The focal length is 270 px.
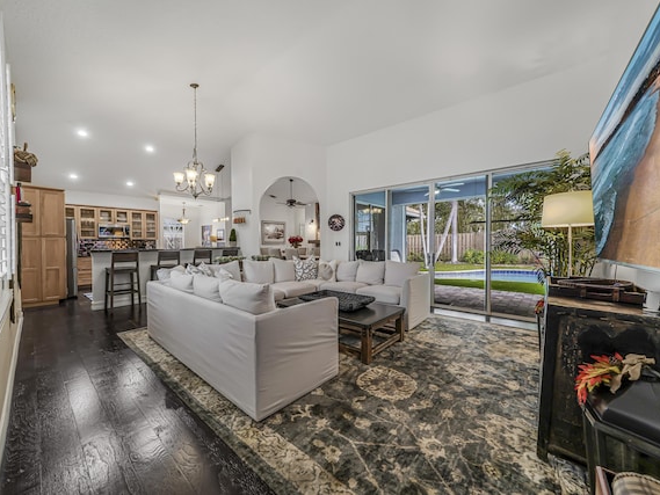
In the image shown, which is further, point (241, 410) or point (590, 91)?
point (590, 91)

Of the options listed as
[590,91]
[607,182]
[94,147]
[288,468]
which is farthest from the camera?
[94,147]

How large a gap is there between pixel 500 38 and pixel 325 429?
4309mm

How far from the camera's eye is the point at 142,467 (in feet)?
4.76

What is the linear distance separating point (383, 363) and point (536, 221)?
2504mm

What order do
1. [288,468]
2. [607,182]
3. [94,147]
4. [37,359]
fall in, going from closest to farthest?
[288,468] → [607,182] → [37,359] → [94,147]

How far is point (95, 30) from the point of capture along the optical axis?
294cm

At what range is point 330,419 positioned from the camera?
5.95ft

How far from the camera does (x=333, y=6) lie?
274cm

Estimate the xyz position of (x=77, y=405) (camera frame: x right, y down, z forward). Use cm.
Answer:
(-187, 117, 201)

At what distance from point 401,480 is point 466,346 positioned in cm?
208

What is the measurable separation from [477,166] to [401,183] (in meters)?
1.33

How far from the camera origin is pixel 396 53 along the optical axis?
339 cm

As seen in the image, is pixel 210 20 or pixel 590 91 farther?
pixel 590 91

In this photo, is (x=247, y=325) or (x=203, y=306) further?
(x=203, y=306)

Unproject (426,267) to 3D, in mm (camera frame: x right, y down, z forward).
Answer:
(1816, 373, 5125)

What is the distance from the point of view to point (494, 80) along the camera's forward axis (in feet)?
12.8

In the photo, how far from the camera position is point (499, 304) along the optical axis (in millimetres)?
4708

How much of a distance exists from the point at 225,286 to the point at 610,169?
8.87 ft

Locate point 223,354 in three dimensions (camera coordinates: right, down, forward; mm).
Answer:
(-801, 802, 2042)

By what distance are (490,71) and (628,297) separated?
3589 millimetres

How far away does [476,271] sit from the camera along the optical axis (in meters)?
5.24

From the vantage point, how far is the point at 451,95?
4.31 metres
